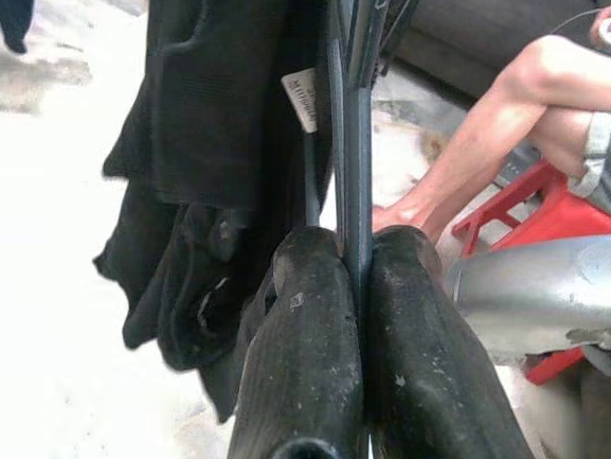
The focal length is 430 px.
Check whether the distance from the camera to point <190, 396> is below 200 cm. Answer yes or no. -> yes
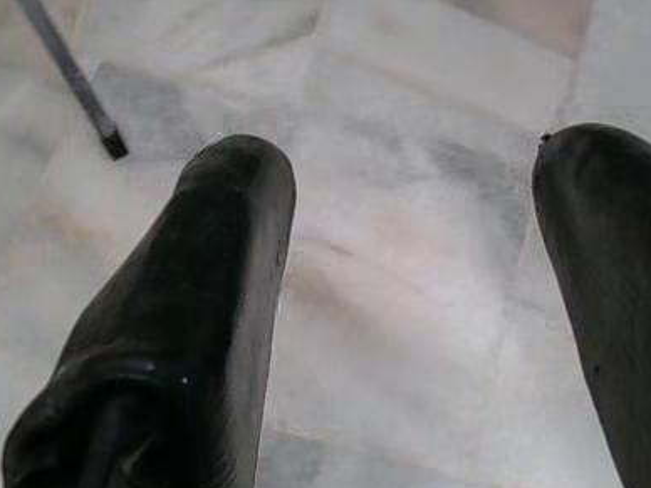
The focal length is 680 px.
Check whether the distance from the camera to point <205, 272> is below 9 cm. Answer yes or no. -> yes
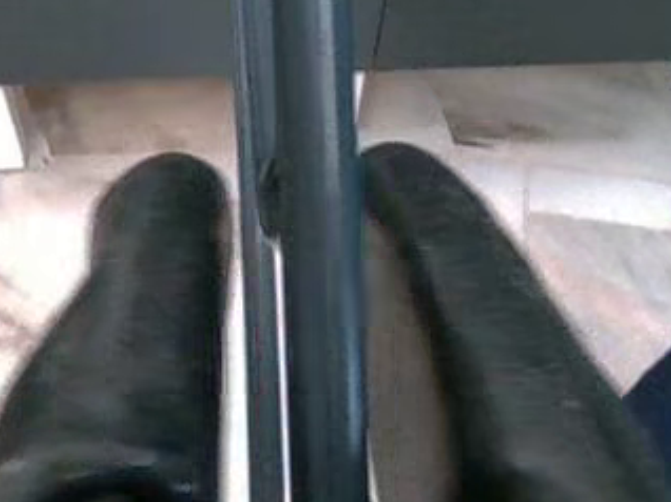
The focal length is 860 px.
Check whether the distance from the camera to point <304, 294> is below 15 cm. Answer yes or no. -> yes
